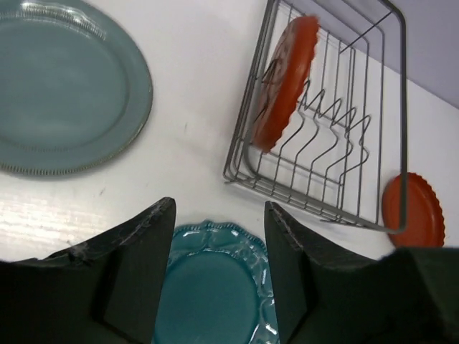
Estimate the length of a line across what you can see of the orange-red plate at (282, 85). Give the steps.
Actual span ≈ 14.9 cm
Opposite edges: (258, 147), (310, 16)
Span in the image = sqrt((310 - 258)^2 + (147 - 16)^2) = 141 px
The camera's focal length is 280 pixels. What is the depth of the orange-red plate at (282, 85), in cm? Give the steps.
Depth = focal length * actual span / span in the image = 280 * 14.9 / 141 = 29.6 cm
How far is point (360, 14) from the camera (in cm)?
52.6
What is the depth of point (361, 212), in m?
0.492
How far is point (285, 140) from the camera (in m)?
0.447
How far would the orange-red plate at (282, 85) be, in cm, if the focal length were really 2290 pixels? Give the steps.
Depth = focal length * actual span / span in the image = 2290 * 14.9 / 141 = 242.0 cm
